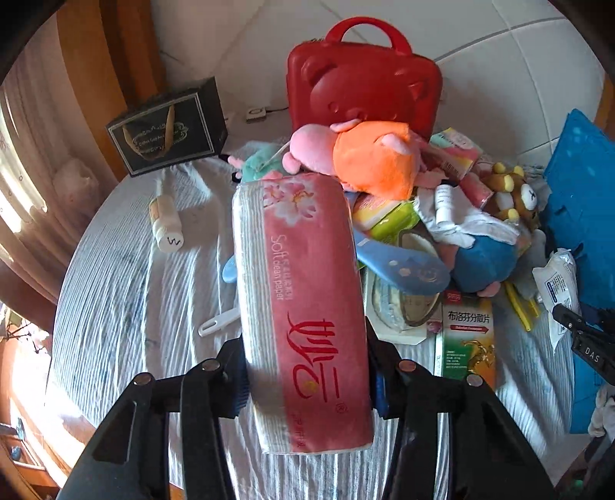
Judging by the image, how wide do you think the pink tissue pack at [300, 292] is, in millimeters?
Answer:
46 mm
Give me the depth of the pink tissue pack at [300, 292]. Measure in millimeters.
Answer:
83 mm
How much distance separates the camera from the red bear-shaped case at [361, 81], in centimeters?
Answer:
30.0 cm
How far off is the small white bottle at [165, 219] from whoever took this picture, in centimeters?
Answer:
31.1 cm
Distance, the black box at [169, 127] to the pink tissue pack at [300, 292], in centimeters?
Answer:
50.5 cm
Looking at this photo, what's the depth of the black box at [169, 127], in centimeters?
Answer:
37.9 cm
